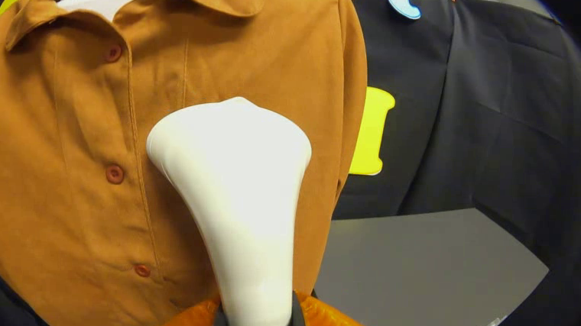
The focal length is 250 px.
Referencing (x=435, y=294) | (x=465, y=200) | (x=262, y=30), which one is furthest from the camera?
(x=465, y=200)

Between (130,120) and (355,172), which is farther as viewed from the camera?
(355,172)

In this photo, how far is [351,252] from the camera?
1.024 ft

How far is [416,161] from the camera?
94.4cm

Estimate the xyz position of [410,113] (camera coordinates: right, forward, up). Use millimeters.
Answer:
(442, 833, 218)

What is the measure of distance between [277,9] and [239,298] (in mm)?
223

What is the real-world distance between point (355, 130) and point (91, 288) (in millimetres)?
297

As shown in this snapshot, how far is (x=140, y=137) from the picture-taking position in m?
0.147

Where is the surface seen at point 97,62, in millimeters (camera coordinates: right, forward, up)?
(-125, 118, 84)

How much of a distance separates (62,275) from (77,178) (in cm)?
11.6

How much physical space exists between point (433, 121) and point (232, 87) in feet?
3.199

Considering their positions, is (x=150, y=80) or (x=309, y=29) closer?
(x=150, y=80)

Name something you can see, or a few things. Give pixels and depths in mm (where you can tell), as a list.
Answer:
- brown-orange collared shirt [72, 156]: 127 mm
- white garment steamer [240, 194]

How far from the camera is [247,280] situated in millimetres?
101

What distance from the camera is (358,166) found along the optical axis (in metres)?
0.801

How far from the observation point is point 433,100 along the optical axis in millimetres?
853

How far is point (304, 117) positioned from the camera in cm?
18.8

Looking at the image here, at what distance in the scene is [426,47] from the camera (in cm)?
73.9
